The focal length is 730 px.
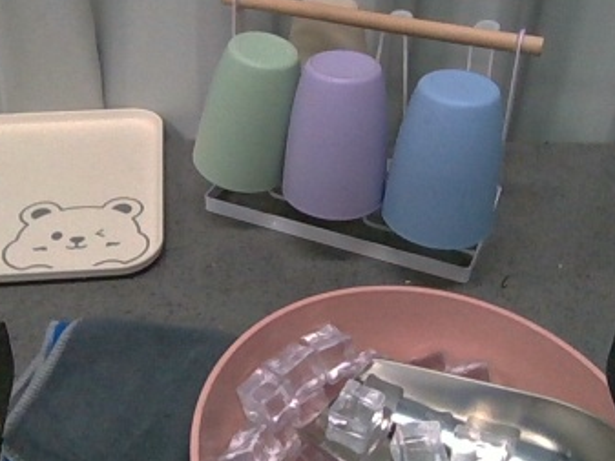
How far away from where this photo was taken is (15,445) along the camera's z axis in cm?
40.6

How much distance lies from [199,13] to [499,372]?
0.438 meters

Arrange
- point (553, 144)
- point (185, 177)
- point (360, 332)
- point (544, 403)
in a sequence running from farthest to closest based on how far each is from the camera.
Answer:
1. point (553, 144)
2. point (185, 177)
3. point (360, 332)
4. point (544, 403)

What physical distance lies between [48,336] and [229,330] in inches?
4.90

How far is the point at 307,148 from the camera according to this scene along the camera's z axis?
52.0 centimetres

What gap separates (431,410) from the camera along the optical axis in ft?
1.172

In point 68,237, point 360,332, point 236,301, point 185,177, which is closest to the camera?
point 360,332

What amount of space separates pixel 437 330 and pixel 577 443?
0.323 ft

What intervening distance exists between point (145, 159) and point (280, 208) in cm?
16.8

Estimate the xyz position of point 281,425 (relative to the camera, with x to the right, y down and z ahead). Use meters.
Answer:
(-0.013, 0.096, 0.366)

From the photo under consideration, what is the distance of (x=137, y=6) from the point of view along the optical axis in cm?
68.1

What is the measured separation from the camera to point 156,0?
673 millimetres

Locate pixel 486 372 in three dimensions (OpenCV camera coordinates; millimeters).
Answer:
(91, 73, 390)

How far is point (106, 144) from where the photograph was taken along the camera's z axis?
0.713m

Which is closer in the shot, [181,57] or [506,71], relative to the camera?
[506,71]

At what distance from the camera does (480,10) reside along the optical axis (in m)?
0.709

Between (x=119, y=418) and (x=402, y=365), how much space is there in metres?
0.171

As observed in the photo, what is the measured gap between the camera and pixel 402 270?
584 millimetres

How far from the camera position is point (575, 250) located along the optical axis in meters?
0.621

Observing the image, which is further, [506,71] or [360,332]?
[506,71]

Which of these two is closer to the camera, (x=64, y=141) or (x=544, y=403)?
(x=544, y=403)

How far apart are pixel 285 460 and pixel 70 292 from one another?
9.99 inches

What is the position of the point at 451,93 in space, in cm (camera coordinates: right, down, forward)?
(9.3, -8.9, 47.7)
